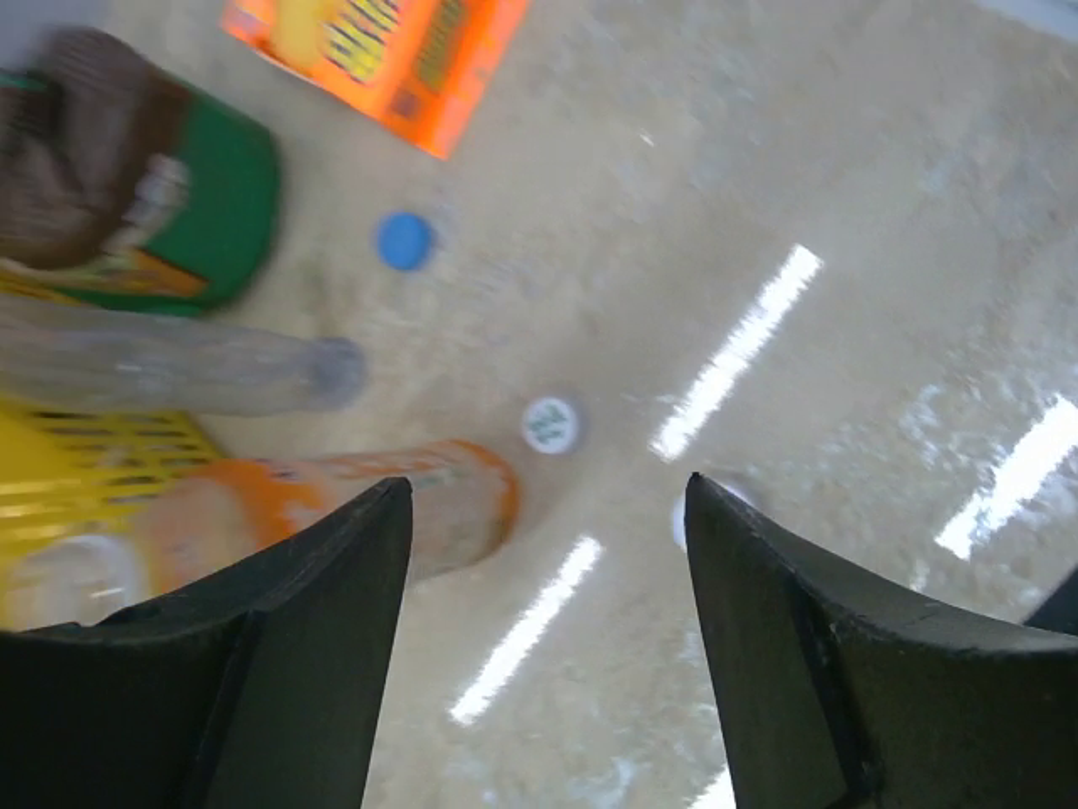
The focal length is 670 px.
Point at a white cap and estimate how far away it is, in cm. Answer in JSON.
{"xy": [551, 425], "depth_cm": 33.6}
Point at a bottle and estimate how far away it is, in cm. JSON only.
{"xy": [233, 509], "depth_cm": 19.7}
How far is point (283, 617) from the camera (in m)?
0.080
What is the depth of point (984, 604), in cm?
27.2
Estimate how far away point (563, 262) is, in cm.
34.7
